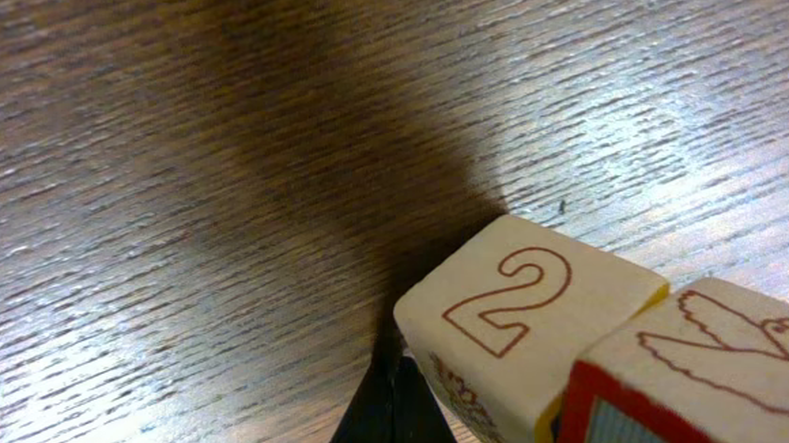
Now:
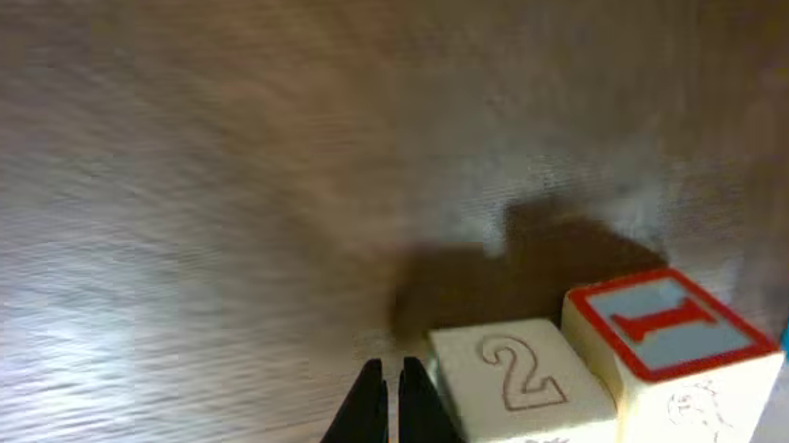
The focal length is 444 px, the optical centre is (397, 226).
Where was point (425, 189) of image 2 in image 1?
[21, 85]
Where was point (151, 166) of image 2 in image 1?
out of view
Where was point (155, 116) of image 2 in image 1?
out of view
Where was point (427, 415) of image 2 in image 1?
on the gripper
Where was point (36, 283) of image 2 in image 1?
out of view
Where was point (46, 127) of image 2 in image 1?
out of view
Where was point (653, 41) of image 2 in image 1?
out of view
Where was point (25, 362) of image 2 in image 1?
out of view
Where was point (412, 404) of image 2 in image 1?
on the gripper
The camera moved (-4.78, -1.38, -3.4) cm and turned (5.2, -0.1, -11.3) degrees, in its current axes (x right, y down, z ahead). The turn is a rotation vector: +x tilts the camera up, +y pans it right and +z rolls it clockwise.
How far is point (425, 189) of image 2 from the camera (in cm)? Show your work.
In image 1: (21, 85)
Lens distortion: small
Without the rotation = (21, 85) rotated by (-5.2, 0.1, 11.3) degrees = (64, 60)
Shift in x = 64 - 425 = -361 px
Pixels from centre = 64 - 397 = -333 px
Depth = (focal length * move right - pixels from centre * move ahead) / shift = (444 * (-4.78) - (-333) * (-3.4)) / (-361) = (-2122.32 - 1132.2) / (-361) = -3254.52 / (-361) = 9.0 cm
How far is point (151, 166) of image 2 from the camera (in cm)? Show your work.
In image 1: out of view, so can't triangulate
Depth by eye ≈ 7.8 cm
